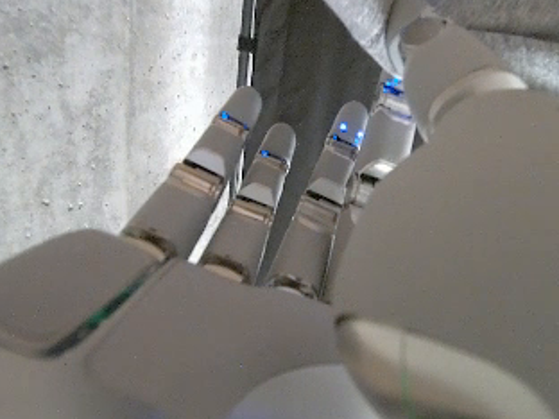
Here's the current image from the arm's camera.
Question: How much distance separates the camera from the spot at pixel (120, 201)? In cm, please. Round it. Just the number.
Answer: 67

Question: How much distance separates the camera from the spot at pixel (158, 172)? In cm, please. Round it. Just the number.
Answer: 73

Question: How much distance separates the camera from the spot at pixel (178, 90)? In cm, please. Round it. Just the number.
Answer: 72

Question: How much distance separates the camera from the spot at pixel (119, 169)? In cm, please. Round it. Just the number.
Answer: 65

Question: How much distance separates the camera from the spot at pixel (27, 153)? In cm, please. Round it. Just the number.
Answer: 49

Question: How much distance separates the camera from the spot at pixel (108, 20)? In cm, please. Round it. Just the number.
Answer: 54

